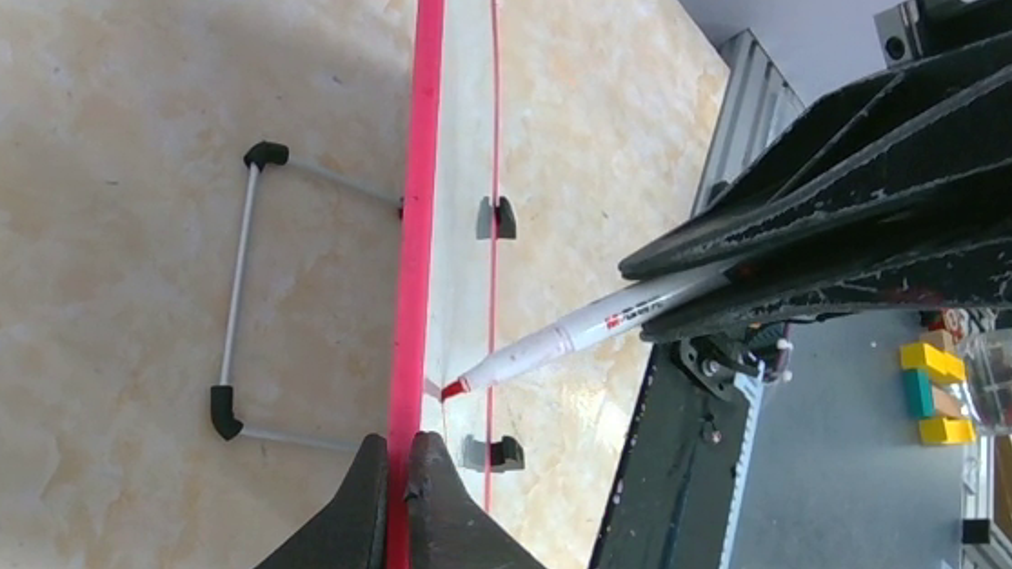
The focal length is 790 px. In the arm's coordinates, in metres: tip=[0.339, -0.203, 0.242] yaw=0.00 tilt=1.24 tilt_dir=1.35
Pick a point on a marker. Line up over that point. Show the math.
Marker: at (618, 313)
Where the gripper would land: (103, 531)
Gap right in the image ≈ 0.062 m
Gap up in the image ≈ 0.041 m
Image right, in the arm's axes = (cos(yaw), sin(yaw)) = (cos(0.00), sin(0.00)) = (1.000, 0.000)
Image up, in the arm's axes = (-sin(yaw), cos(yaw)) = (0.000, 1.000)
Move = gap right × image right + gap up × image up = 0.062 × (1.000, 0.000) + 0.041 × (0.000, 1.000) = (0.062, 0.041) m
Goal = tip + move = (0.339, -0.203) + (0.062, 0.041) = (0.401, -0.162) m
Distance to move = √(0.062² + 0.041²) = 0.074 m
Already lined up (within 0.02 m)? 0.074 ≥ 0.02, so no
